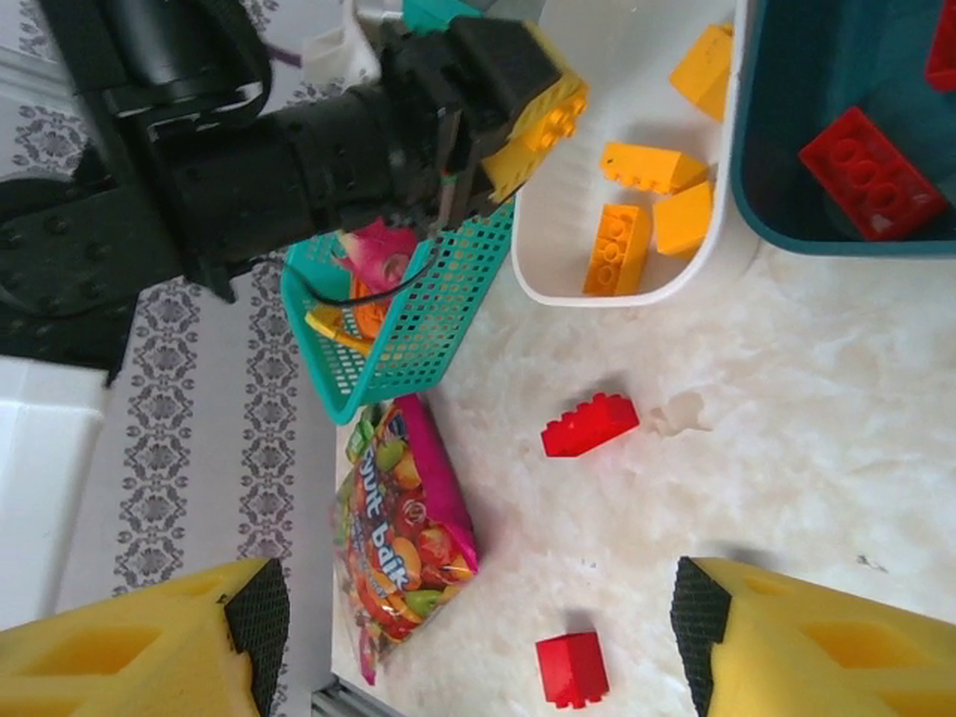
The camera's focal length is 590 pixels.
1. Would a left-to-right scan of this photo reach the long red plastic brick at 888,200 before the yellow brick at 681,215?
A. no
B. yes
A. no
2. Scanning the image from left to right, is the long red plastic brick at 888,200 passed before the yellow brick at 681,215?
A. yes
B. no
B. no
